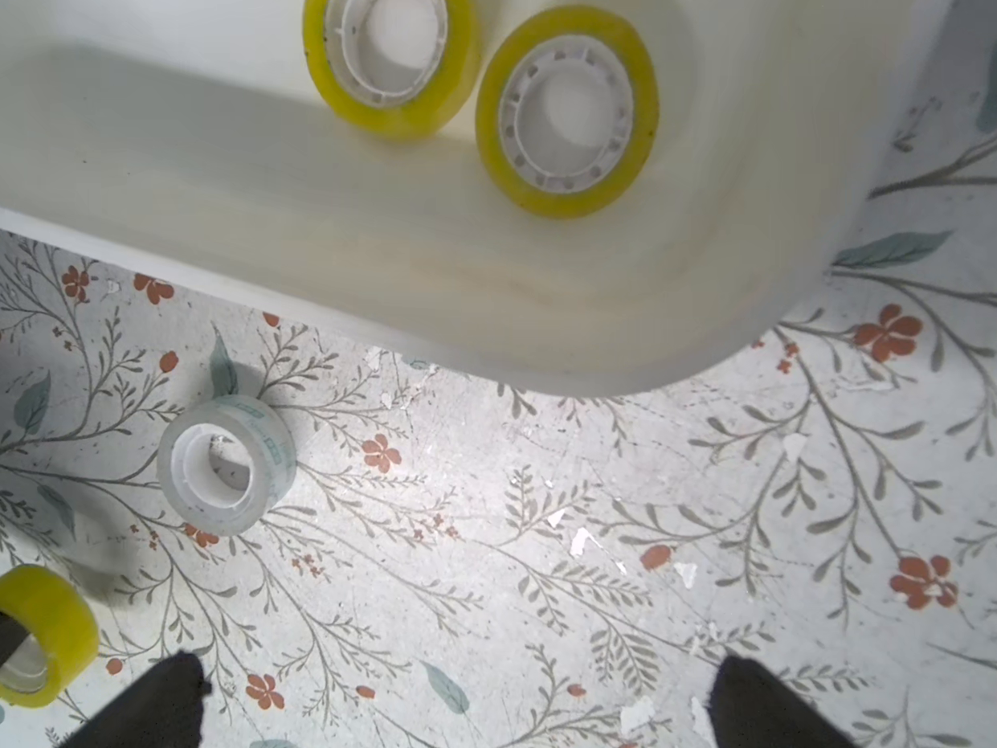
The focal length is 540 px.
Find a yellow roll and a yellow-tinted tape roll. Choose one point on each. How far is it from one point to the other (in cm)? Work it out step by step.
Yellow roll: pixel (559, 175), depth: about 15.2 cm
Yellow-tinted tape roll: pixel (29, 594), depth: about 20.7 cm
Offset across the image: about 23.3 cm
Depth offset = 20.7 - 15.2 = 5.5 cm
Total distance = sqrt(offset across the image^2 + depth offset^2) = sqrt(23.3^2 + 5.5^2) = 23.9 cm
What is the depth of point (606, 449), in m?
0.18
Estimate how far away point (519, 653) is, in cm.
20.7
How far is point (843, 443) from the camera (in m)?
0.17
